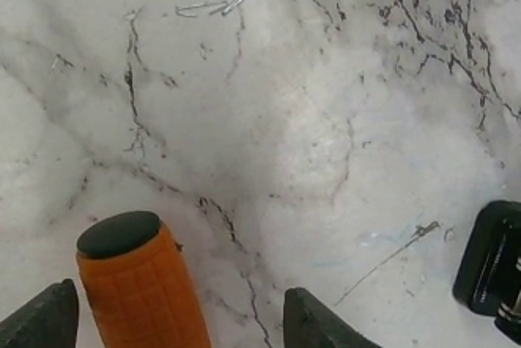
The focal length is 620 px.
Distance from the claw tips to the orange-handled screwdriver is estimated at one centimetre.
